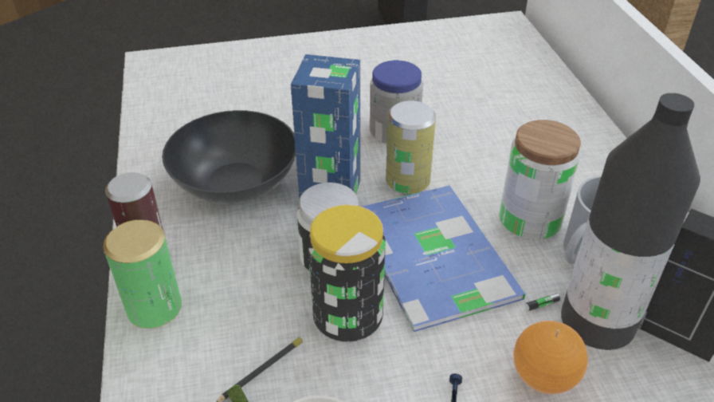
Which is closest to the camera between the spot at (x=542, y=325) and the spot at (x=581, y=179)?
the spot at (x=542, y=325)
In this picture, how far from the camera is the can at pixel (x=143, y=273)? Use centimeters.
I'd say 76.2 centimeters.
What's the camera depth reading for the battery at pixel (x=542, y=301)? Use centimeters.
84.4 centimeters from the camera.
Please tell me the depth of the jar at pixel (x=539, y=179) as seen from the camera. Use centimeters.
Looks like 86.2 centimeters.
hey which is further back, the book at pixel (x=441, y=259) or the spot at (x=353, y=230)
The book at pixel (x=441, y=259), by depth.
